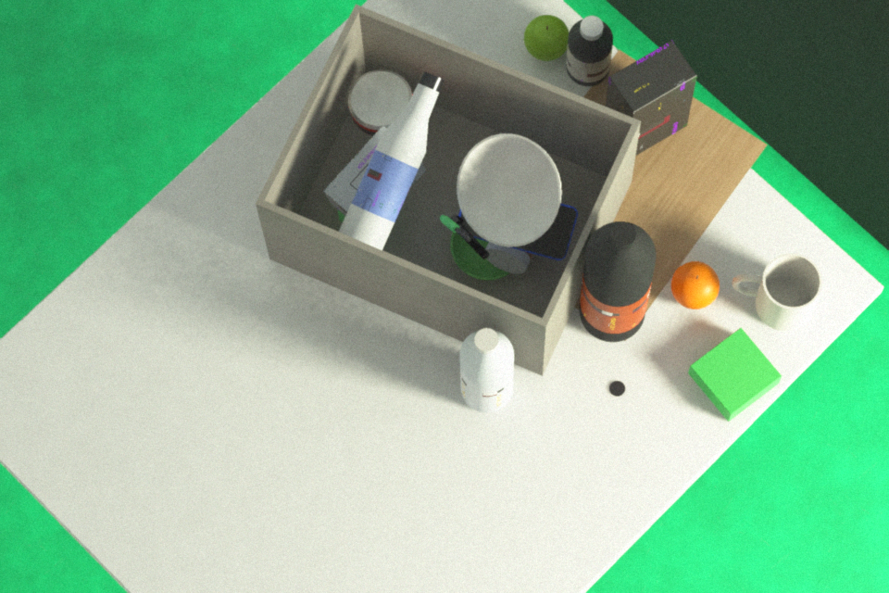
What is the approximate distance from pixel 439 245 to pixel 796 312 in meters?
0.487

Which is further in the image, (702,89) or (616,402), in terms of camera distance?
(702,89)

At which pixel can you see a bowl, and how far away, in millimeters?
[508,190], 3313 millimeters

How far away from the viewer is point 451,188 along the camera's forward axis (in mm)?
3467

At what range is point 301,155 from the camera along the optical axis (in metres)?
3.330

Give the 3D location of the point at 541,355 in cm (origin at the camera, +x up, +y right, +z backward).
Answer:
(-7.6, 12.5, -330.0)

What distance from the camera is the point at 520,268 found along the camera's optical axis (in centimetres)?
336.5

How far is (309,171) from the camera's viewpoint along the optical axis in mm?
3418

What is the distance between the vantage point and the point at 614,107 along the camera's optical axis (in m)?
3.385

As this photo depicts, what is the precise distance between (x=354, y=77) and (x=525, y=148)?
0.970ft

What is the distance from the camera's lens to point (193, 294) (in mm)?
3430

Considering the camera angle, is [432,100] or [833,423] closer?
[432,100]

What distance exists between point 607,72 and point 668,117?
0.139m

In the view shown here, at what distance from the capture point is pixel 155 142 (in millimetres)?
4284

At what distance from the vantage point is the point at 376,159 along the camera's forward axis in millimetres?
3249

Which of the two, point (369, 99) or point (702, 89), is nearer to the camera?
point (369, 99)

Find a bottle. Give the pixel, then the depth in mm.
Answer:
(589, 51), 3415 mm

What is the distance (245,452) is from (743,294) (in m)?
0.693

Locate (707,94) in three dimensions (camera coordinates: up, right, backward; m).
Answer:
(0.339, 0.441, -4.294)
